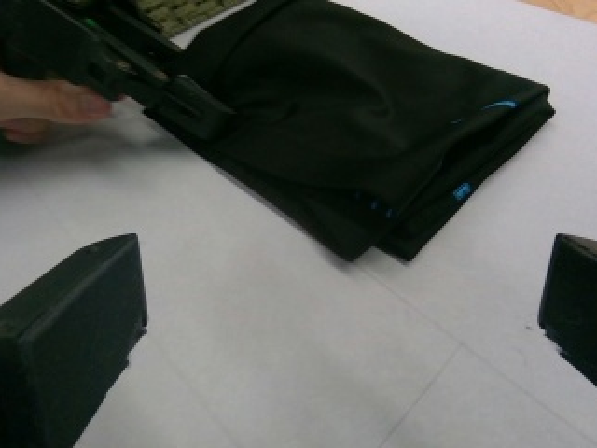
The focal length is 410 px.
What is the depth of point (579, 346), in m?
0.083
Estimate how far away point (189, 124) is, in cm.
23.8
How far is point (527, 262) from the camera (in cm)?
19.6
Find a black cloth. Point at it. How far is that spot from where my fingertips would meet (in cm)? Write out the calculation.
Where the fingertips would meet: at (335, 247), depth ≈ 11.2 cm
Black cloth: at (379, 124), depth ≈ 22.5 cm
Ahead = object depth - fingertip depth = 22.5 - 11.2 = 11.3 cm
Right of the fingertips ≈ 3.3 cm
Down from the fingertips ≈ -6.2 cm
Straight-line distance = sqrt(ahead^2 + right^2 + down^2) = sqrt(11.3^2 + 3.3^2 + (-6.2)^2) = 13.3 cm
